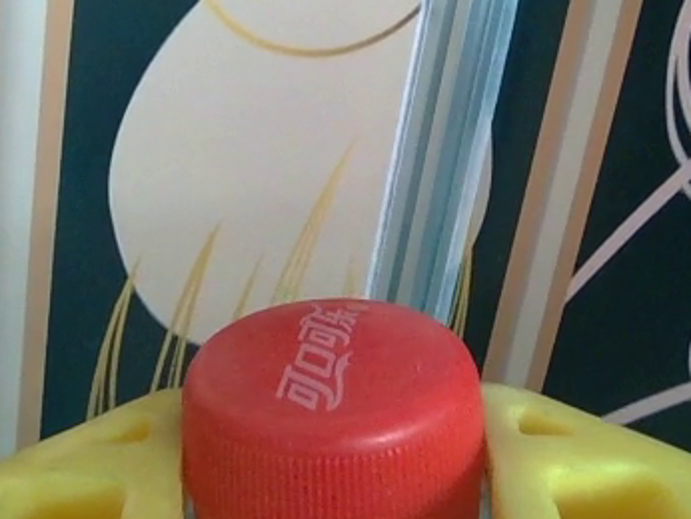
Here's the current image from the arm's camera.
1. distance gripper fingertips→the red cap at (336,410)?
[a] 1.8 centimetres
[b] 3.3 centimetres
a
